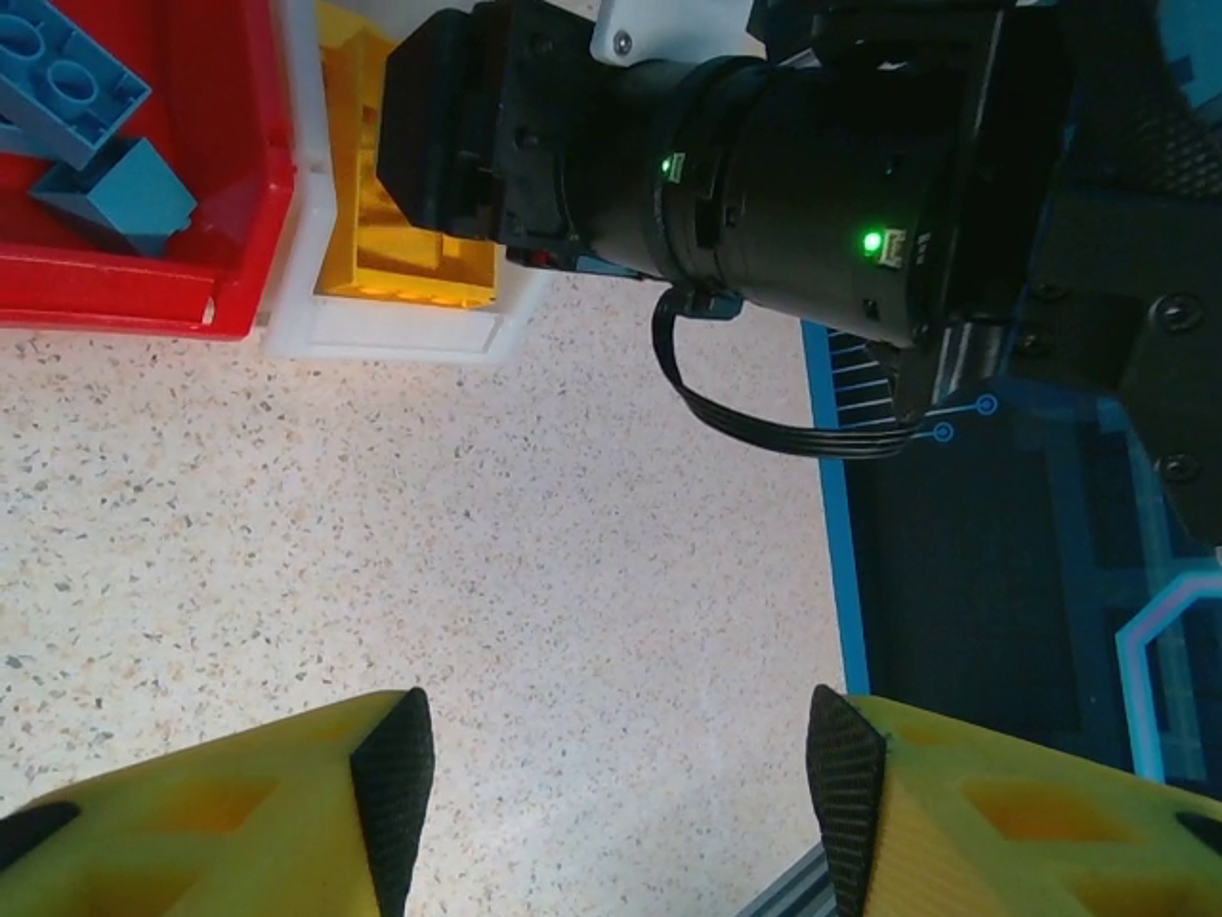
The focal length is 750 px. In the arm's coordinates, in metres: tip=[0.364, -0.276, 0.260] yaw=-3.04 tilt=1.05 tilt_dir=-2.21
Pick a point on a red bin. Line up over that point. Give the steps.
Red bin: pixel (249, 211)
Spot straight below the gripper: (77, 661)
Error right in the picture ~ 0.013 m
Error up in the picture ~ 0.150 m
Picture right, in the arm's axes = (cos(yaw), sin(yaw)) = (cos(-3.04), sin(-3.04)) = (-0.995, -0.101)
Picture up, in the arm's axes = (-sin(yaw), cos(yaw)) = (0.101, -0.995)
Move = error right * picture right + error up * picture up = 0.013 * (-0.995, -0.101) + 0.150 * (0.101, -0.995) = (0.002, -0.151) m
Goal = tip + move = (0.364, -0.276) + (0.002, -0.151) = (0.366, -0.427) m
Length of the move = sqrt(0.002**2 + (-0.151)**2) = 0.151 m
Lined up before the move (within 0.02 m)? 0.151 >= 0.02, so no
